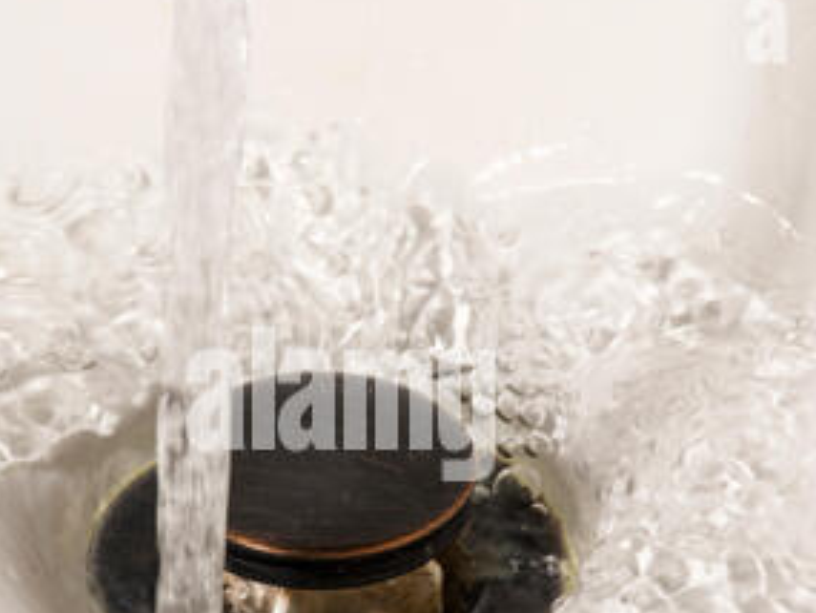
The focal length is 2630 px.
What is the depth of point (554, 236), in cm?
38.1
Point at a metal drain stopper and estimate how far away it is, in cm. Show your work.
Location: (353, 545)
Endpoints: (95, 528), (565, 568)
Apparent span = √((565 − 95)² + (568 − 528)²) = 472 px
Real span ≈ 6.2 cm
Distance from the camera = focal length × real span / apparent span = 2630 × 6.2 / 472 = 34.5 cm
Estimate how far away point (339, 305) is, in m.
0.384
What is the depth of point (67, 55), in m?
0.382
